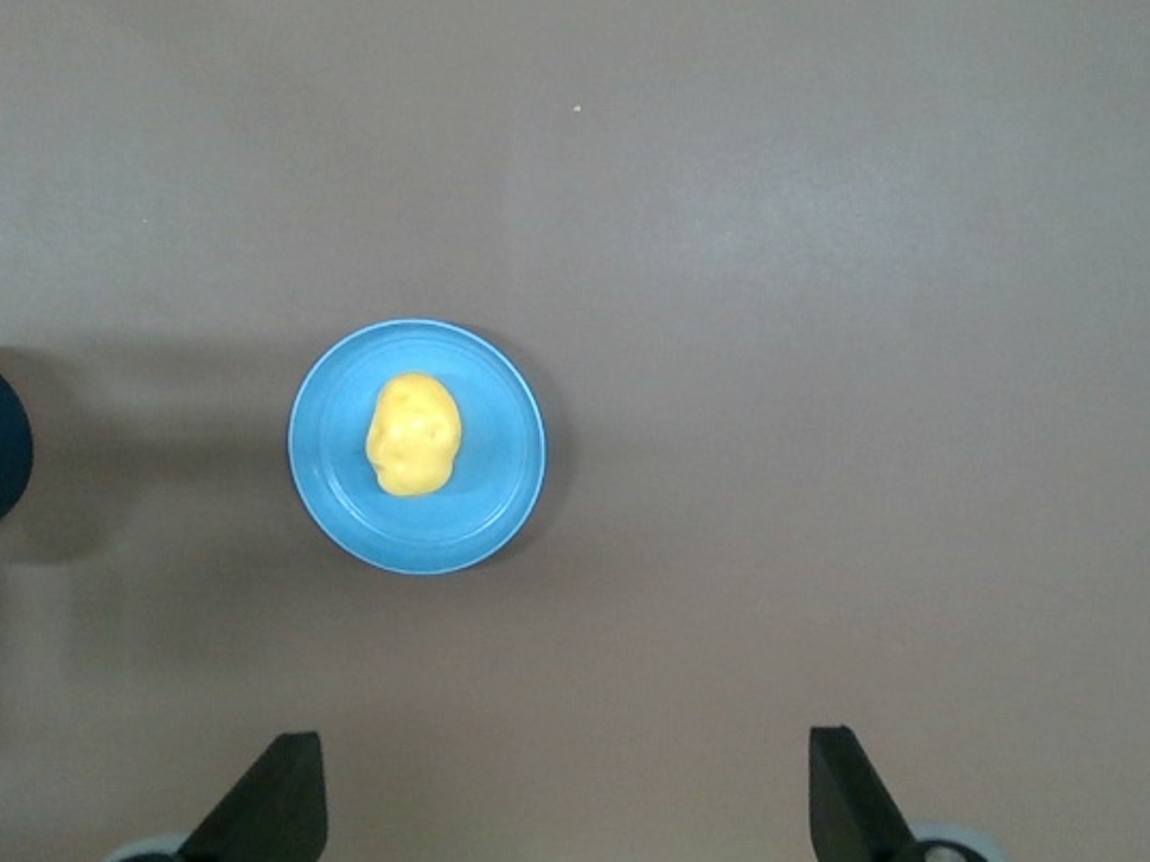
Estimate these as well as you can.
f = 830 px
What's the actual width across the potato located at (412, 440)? Something like 6.6 cm.
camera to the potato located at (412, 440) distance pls Depth: 59.3 cm.
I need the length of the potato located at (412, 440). I make the potato located at (412, 440) about 9.3 cm.
